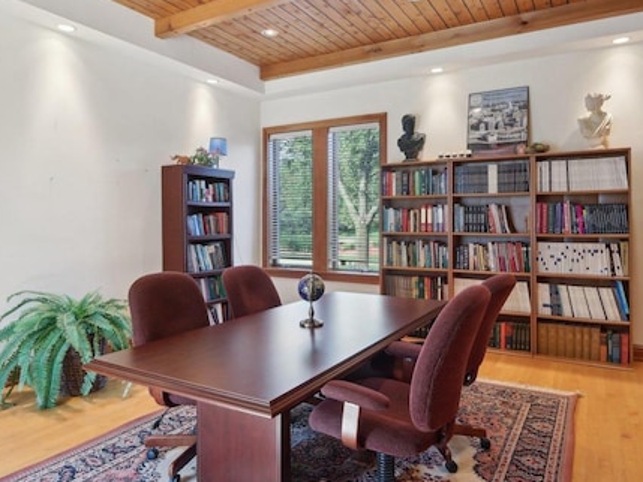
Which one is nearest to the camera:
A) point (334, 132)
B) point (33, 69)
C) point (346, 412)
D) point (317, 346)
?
point (346, 412)

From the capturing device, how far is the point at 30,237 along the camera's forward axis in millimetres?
3580

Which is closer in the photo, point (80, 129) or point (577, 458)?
point (577, 458)

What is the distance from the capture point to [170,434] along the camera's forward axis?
2.67 metres

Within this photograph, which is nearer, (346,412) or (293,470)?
(346,412)

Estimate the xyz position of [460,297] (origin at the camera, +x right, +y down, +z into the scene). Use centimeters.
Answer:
(48, 19, 162)

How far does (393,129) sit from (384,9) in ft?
4.51

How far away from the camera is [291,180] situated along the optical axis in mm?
5827

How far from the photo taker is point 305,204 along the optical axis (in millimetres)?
5712

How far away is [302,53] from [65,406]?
13.2 feet

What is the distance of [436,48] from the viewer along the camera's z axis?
449cm

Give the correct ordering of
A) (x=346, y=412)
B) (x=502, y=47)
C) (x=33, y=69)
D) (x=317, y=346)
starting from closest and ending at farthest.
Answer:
(x=346, y=412), (x=317, y=346), (x=33, y=69), (x=502, y=47)

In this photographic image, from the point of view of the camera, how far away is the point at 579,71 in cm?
413

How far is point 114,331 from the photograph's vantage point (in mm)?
3239

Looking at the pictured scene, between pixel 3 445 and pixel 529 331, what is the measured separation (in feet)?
12.9

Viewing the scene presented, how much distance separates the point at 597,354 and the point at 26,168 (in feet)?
15.8

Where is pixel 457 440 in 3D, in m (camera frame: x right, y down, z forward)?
(0.75, 1.10, 2.64)

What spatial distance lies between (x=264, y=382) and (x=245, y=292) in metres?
1.44

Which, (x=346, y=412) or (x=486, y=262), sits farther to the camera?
(x=486, y=262)

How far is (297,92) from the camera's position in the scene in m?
5.47

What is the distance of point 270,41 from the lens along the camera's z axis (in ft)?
15.4

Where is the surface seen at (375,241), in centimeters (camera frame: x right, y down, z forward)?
(61, 0, 531)

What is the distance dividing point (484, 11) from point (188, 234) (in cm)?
337
